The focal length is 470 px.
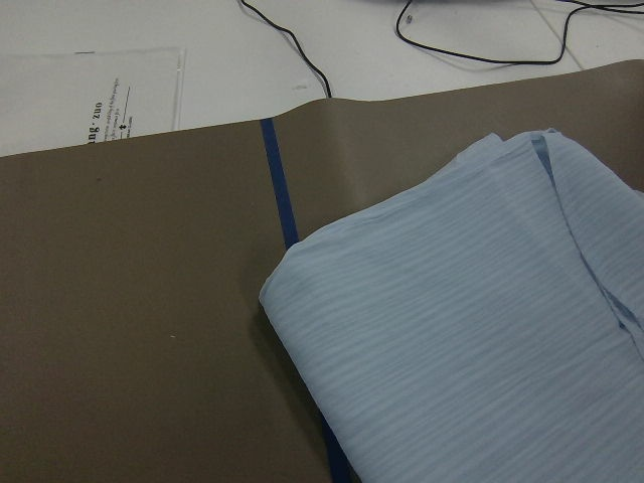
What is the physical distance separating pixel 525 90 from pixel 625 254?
171 millimetres

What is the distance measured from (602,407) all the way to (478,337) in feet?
0.256

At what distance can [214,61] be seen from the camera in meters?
0.586

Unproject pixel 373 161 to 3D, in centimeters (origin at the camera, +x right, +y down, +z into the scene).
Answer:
(4.0, -6.5, 37.0)

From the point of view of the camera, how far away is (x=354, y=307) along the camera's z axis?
292 millimetres

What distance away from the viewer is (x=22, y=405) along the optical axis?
0.272 meters

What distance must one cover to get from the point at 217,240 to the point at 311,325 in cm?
10.0

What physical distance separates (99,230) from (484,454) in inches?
11.38

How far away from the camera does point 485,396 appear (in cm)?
27.6

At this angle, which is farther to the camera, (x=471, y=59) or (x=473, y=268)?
(x=471, y=59)

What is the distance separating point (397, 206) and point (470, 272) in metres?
0.067

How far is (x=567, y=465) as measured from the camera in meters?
0.256

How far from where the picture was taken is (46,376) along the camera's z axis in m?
0.281

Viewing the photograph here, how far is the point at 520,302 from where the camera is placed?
1.010ft

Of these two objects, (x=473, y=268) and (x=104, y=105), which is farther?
(x=104, y=105)

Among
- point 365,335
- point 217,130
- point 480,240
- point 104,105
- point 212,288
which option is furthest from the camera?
point 104,105

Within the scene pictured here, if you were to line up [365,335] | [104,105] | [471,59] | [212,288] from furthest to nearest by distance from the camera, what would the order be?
[471,59] → [104,105] → [212,288] → [365,335]

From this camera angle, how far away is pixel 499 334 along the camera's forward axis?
0.971 ft

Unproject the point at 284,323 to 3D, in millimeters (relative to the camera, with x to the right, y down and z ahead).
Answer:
(-23, 47, 279)

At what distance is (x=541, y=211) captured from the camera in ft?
1.140

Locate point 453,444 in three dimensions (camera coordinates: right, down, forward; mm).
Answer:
(73, 112, 263)

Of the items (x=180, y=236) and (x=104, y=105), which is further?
(x=104, y=105)

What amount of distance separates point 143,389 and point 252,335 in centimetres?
7.0
